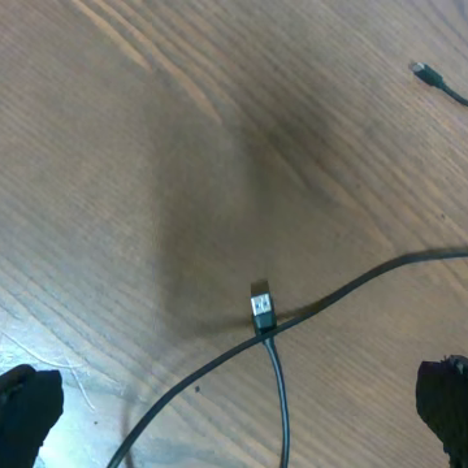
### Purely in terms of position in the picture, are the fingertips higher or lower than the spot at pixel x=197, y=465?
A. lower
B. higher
B

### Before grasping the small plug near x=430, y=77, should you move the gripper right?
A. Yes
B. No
A

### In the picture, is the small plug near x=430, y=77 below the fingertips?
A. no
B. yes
A

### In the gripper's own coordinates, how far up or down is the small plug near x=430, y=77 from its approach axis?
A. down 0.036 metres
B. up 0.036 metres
B

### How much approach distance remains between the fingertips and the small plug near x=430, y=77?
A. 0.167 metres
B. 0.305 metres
B

